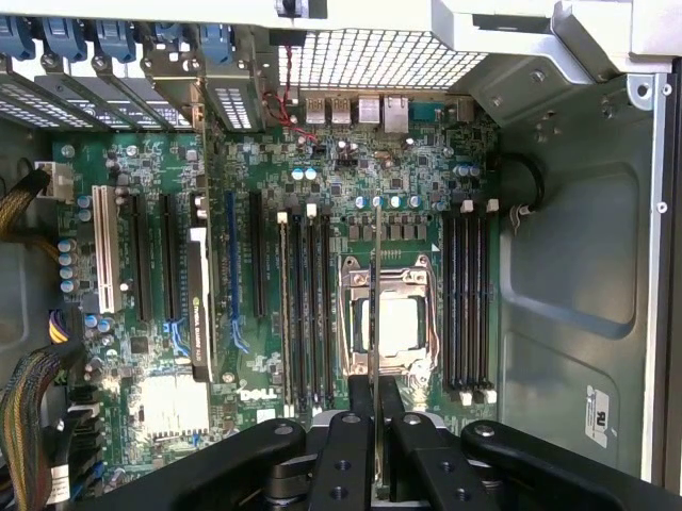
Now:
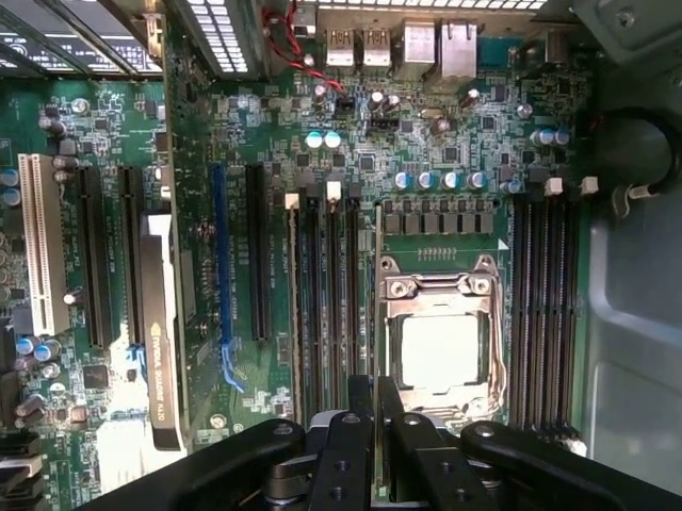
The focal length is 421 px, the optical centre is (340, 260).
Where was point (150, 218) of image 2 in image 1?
[192, 230]
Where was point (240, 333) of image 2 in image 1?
[244, 313]
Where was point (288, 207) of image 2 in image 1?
[279, 221]
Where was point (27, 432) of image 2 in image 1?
[89, 385]
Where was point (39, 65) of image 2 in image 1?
[104, 122]
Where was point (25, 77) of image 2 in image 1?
[94, 131]
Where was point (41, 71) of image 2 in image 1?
[105, 127]
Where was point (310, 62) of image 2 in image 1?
[294, 120]
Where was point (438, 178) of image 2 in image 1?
[387, 200]
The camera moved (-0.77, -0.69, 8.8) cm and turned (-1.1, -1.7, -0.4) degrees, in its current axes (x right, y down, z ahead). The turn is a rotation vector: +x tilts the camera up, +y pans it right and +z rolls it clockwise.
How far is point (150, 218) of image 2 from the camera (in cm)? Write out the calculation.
Match in image 1: (192, 230)
Lens distortion: small
Corrected for the turn = (192, 230) rotated by (1.1, 1.7, 0.4) degrees = (206, 221)
Disparity in x = 206 − 150 = 56 px
Pixels from centre = 206 − 340 = -134 px
Depth = (focal length × move right − pixels from centre × move ahead) ÷ disparity = (421 × (-0.77) − (-134) × 8.8) ÷ 56 = (-324.17 − (-1179.2)) ÷ 56 = 855.03 ÷ 56 = 15.3 cm
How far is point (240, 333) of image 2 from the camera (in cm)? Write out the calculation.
Match in image 1: (244, 313)
Lens distortion: small
Corrected for the turn = (244, 313) rotated by (1.1, 1.7, 0.4) degrees = (257, 304)
Disparity in y = 304 − 333 = -29 px
Pixels from centre = 304 − 260 = 44 px
Depth = (focal length × move down − pixels from centre × move ahead) ÷ disparity = (421 × (-0.69) − 44 × 8.8) ÷ (-29) = (-290.49 − 387.2) ÷ (-29) = -677.69 ÷ (-29) = 23.4 cm
